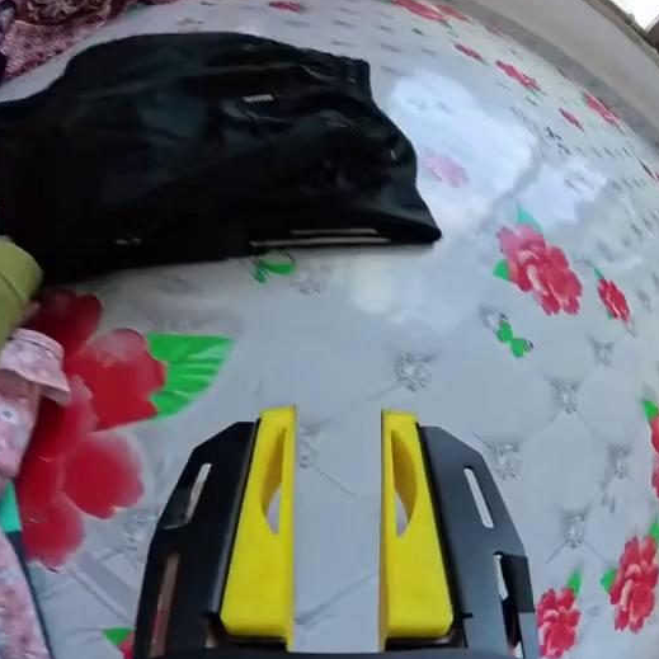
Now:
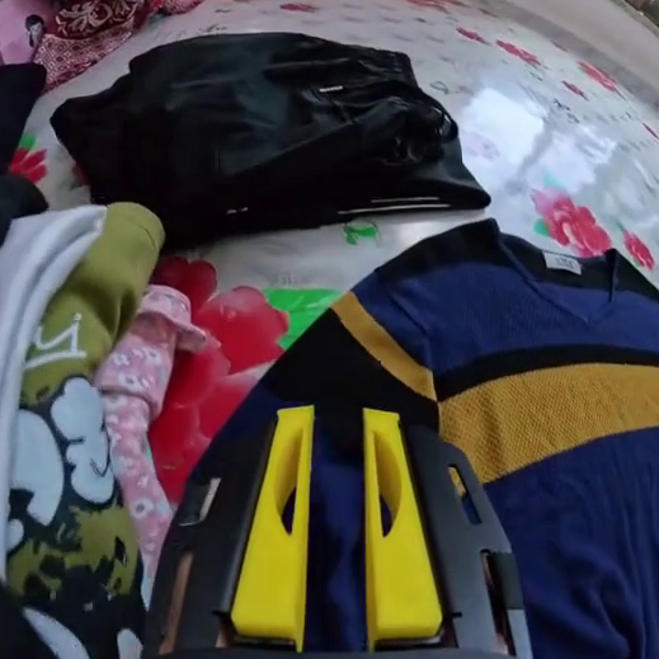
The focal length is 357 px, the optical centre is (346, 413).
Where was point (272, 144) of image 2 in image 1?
[166, 166]
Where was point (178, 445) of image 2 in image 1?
[43, 500]
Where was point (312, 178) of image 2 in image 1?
[212, 206]
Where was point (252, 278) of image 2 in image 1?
[136, 320]
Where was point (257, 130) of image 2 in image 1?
[154, 149]
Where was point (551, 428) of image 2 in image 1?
hidden
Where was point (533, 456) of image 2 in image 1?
hidden
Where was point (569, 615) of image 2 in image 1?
out of view
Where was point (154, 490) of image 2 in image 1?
out of view
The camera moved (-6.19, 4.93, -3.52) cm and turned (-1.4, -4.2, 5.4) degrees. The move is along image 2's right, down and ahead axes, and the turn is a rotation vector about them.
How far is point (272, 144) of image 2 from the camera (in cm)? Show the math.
Same point in image 1: (166, 166)
Lens distortion: too large to triangulate
Depth by eye ~ 22.1 cm
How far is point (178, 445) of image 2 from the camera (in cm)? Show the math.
Same point in image 1: (43, 500)
Lens distortion: too large to triangulate
Depth by eye ~ 23.0 cm
